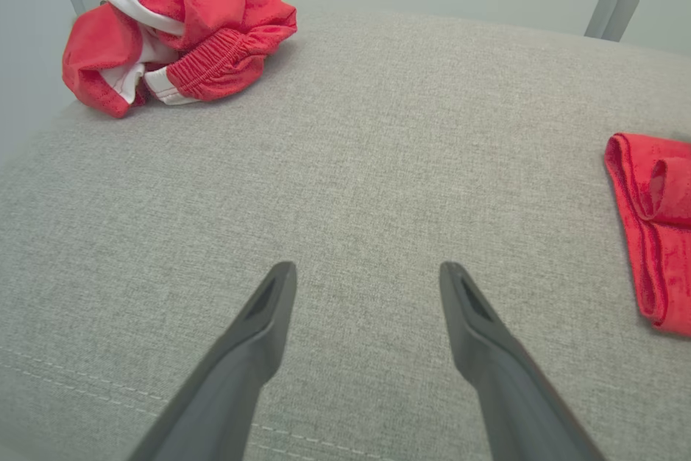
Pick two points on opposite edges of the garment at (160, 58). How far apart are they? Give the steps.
Physical size ≈ 13.2 cm
Endpoints: (62, 58), (263, 58)
Apparent size = 263 − 62 = 201 px
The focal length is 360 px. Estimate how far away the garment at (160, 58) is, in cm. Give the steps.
Depth = focal length × physical size ÷ apparent size = 360 × 13.2 ÷ 201 = 23.6 cm
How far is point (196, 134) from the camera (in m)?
0.22
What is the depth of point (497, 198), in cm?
19.2
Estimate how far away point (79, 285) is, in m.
0.17
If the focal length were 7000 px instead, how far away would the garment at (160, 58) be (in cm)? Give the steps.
Depth = focal length × physical size ÷ apparent size = 7000 × 13.2 ÷ 201 = 459.7 cm
